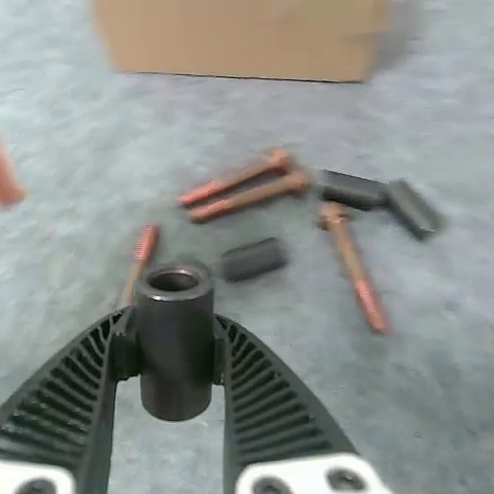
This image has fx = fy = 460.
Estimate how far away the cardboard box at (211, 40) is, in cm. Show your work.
Real size ≈ 18.3 cm
Edge pixels: (104, 40), (375, 40)
Apparent size = 375 - 104 = 271 px
Depth = focal length × real size / apparent size = 460 × 18.3 / 271 = 31.1 cm
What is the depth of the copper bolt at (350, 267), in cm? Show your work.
Real size ≈ 7.6 cm
Edge pixels: (327, 202), (374, 332)
Apparent size = √((374 - 327)² + (332 - 202)²) = 138 px
Depth = focal length × real size / apparent size = 460 × 7.6 / 138 = 25.3 cm
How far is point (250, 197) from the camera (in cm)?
28.2
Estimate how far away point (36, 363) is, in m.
0.26
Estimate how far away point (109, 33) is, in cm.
32.6
